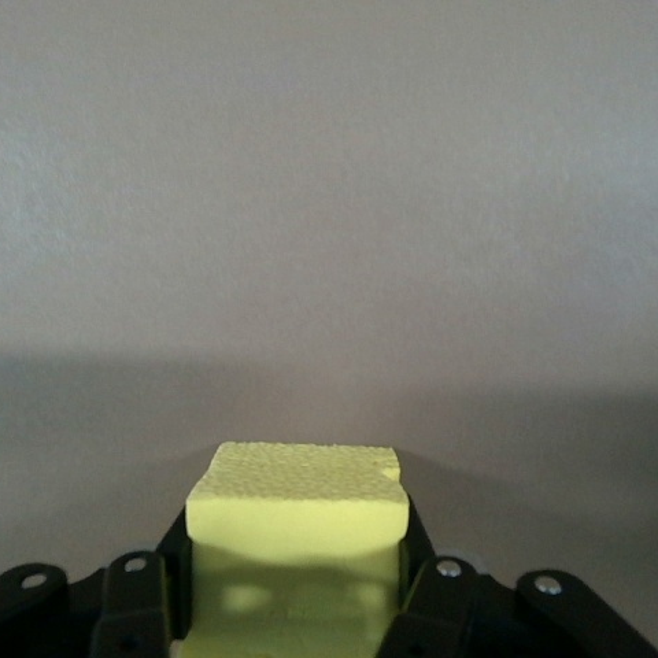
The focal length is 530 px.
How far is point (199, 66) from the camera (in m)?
0.174
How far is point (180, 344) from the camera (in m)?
0.179
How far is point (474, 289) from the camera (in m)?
0.180
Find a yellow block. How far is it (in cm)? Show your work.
Location: (296, 527)
Edge pixels: (194, 549), (396, 556)
Size in the image = √((396 - 194)² + (556 - 549)²) = 202 px
Actual size ≈ 4.9 cm
Depth = focal length · actual size / size in the image = 530 · 4.9 / 202 = 12.9 cm
